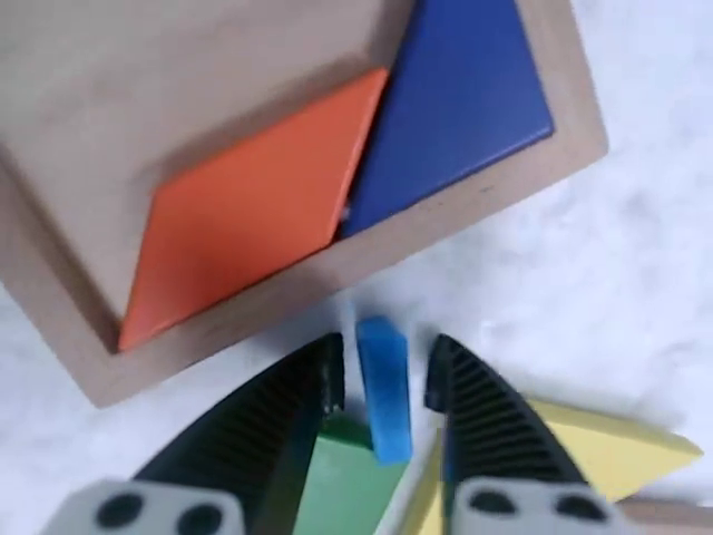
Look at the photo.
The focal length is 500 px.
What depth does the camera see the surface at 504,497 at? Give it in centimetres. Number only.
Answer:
7.5
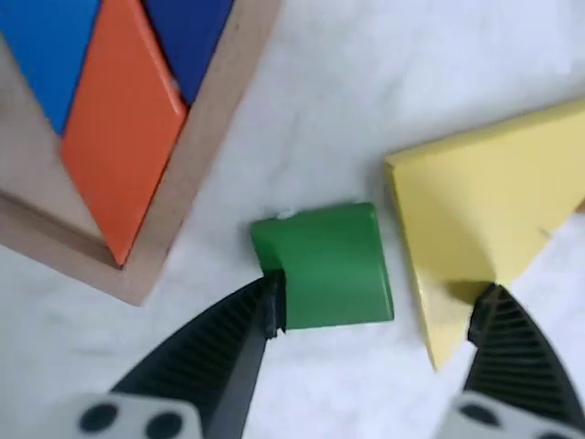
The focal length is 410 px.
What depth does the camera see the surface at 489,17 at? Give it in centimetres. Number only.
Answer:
9.7
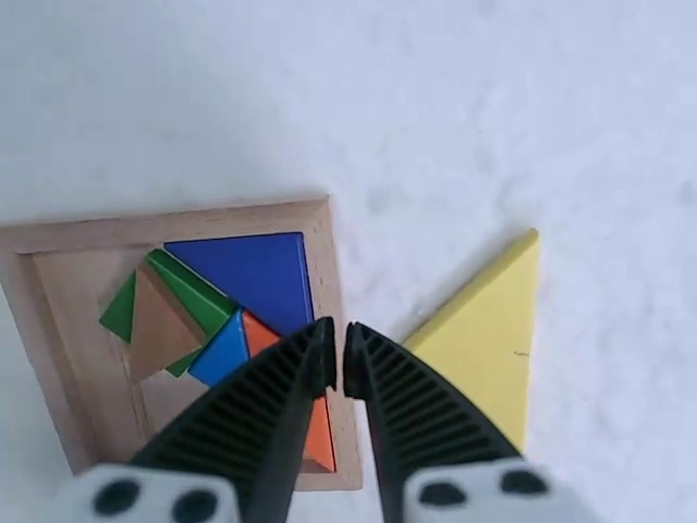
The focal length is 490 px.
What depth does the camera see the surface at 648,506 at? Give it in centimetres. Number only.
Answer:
20.3
